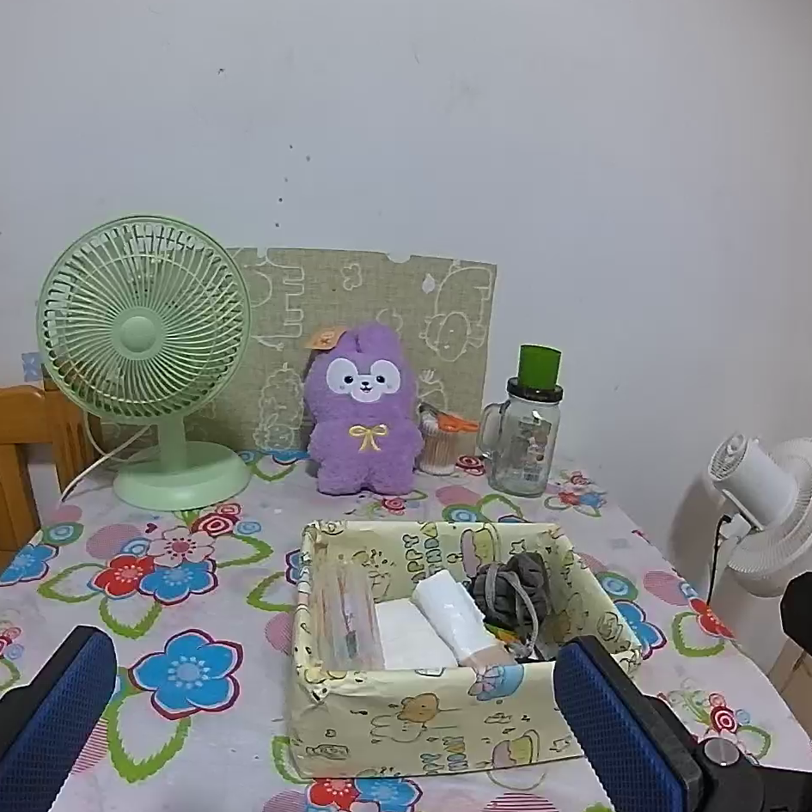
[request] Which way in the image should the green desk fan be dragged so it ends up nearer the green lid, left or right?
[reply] right
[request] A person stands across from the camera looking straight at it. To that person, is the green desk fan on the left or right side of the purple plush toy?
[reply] right
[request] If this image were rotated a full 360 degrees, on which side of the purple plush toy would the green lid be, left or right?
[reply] right
